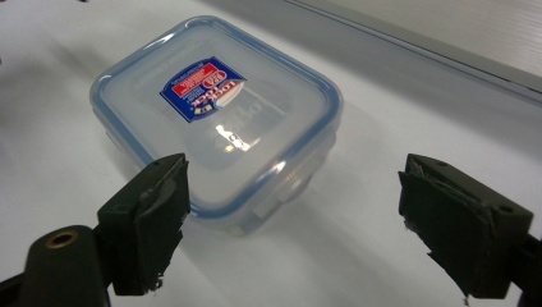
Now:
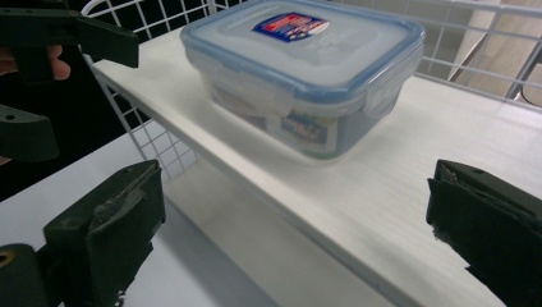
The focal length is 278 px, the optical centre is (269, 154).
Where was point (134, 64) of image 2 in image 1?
moved
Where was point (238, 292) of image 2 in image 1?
[311, 29]
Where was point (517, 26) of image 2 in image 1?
out of view
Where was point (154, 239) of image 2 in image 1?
[192, 1]
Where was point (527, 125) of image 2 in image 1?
out of view
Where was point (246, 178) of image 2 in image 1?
out of view
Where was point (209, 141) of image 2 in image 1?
out of view
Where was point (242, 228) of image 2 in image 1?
out of view
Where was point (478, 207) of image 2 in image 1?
on the gripper
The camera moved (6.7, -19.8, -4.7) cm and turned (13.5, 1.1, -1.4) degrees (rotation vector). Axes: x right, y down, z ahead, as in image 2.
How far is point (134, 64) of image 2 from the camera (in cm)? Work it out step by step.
Same point in image 1: it moved, so can't triangulate
Depth by eye ≈ 19.9 cm
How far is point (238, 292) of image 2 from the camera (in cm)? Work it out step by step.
Same point in image 1: (311, 29)
Lens distortion: small
Without the rotation = (311, 29) rotated by (-13.5, -1.1, 1.4) degrees = (305, 103)
Parallax in y = 103 - 292 = -189 px
Pixels from centre = 103 - 154 = -51 px
Depth = (focal length · move down - pixels from centre · move ahead) / parallax = (278 · (-19.8) - (-51) · (-4.7)) / (-189) = (-5504.4 - 239.7) / (-189) = -5744.1 / (-189) = 30.4 cm
